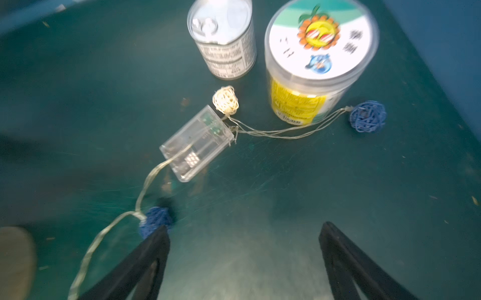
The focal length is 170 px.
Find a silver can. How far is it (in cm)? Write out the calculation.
Position in the image: (219, 21)
Edge pixels: (195, 41), (254, 35)
Size in the image = √((254 - 195)² + (41 - 35)²) = 59 px
Real size ≈ 6.9 cm
Distance = focal length × real size / size in the image = 170 × 6.9 / 59 = 19.9 cm
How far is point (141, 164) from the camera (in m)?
0.223
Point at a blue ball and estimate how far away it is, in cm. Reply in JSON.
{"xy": [368, 116], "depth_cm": 18.0}
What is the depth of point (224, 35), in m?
0.184
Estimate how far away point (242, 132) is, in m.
0.214
